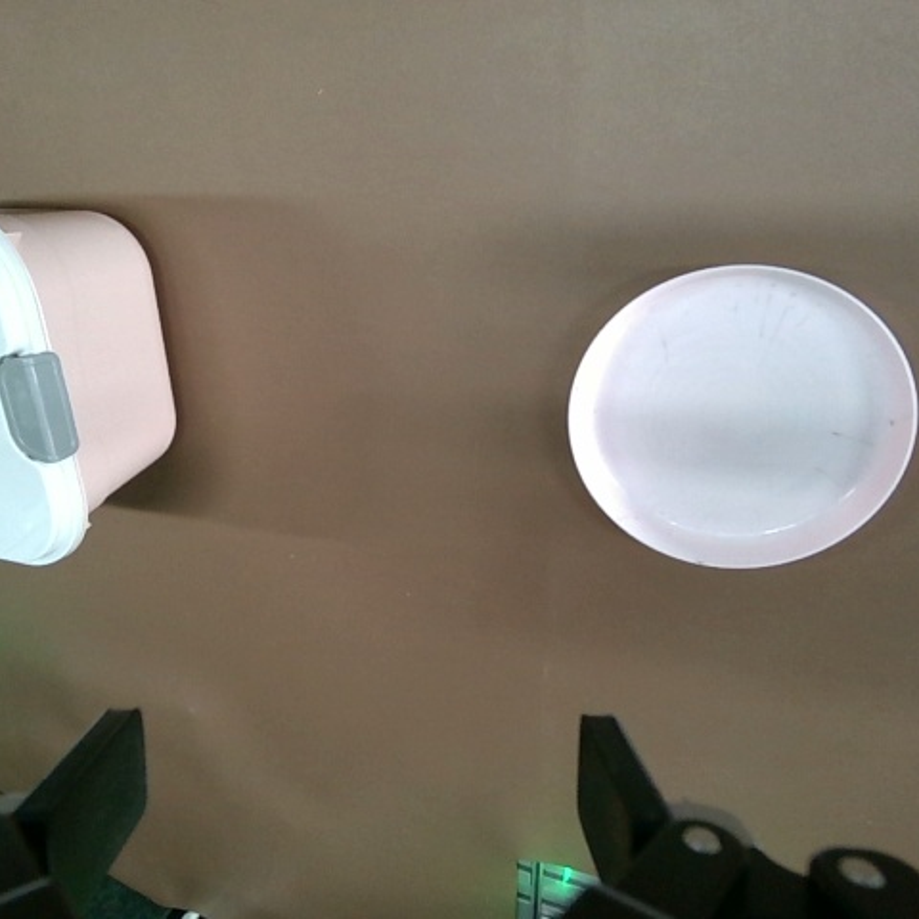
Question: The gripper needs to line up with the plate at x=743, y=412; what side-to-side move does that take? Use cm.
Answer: Right by 20.4 centimeters

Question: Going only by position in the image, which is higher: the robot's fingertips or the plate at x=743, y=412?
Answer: The plate at x=743, y=412

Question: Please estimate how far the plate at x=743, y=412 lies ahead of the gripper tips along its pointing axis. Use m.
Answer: ~0.275 meters

